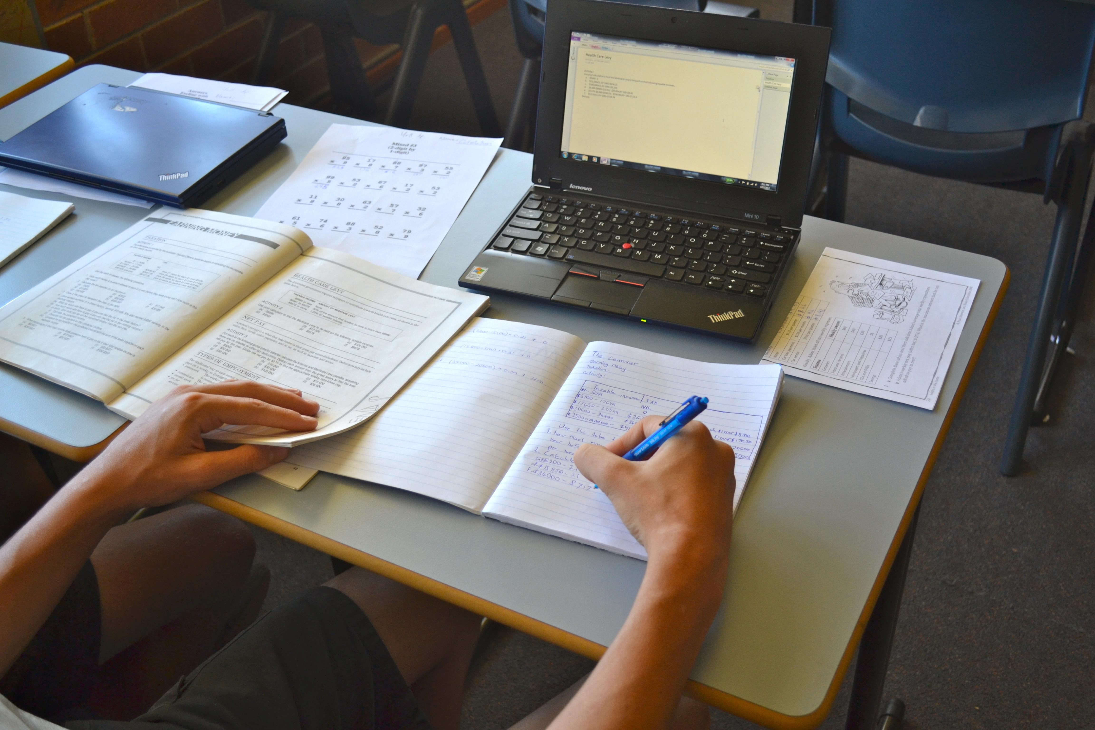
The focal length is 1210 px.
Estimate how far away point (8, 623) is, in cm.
83.4
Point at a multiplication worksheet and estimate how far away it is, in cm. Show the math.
Pixel: (381, 192)
Edges: (256, 213), (484, 172)
Size in the image = sqrt((484 - 256)**2 + (213 - 172)**2) = 232 px
Real size ~ 21.7 cm
Distance from the camera = focal length * real size / size in the image = 1210 * 21.7 / 232 = 113.2 cm
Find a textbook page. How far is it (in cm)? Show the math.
Pixel: (318, 344)
Edges: (111, 403), (485, 298)
Size in the image = sqrt((485 - 111)**2 + (403 - 298)**2) = 388 px
Real size ~ 30.9 cm
Distance from the camera = focal length * real size / size in the image = 1210 * 30.9 / 388 = 96.4 cm
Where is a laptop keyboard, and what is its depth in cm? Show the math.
Pixel: (646, 243)
Edges: (508, 223), (782, 263)
Size in the image = sqrt((782 - 508)**2 + (263 - 223)**2) = 277 px
Real size ~ 23.1 cm
Distance from the camera = focal length * real size / size in the image = 1210 * 23.1 / 277 = 100.9 cm
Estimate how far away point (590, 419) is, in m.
0.88
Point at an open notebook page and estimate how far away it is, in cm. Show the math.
Pixel: (457, 415)
Edges: (299, 465), (579, 340)
Size in the image = sqrt((579 - 299)**2 + (465 - 340)**2) = 307 px
Real size ~ 22.5 cm
Distance from the camera = focal length * real size / size in the image = 1210 * 22.5 / 307 = 88.7 cm
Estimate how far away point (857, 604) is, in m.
0.77
